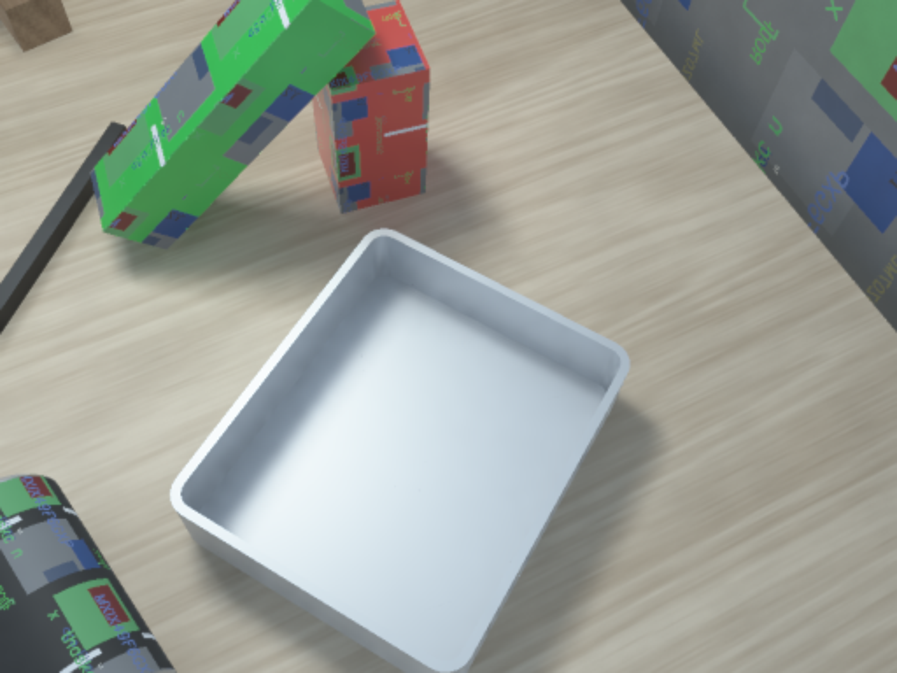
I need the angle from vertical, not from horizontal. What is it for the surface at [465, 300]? ~0°
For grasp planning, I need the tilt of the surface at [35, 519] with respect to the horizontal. ~36°
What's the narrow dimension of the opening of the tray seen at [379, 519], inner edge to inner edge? ~15.4 cm
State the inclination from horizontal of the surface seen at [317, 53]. ~90°
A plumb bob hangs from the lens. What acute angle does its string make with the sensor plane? ~60°
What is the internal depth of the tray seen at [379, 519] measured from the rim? ~4.0 cm
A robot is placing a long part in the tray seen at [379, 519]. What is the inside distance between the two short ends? ~18.5 cm
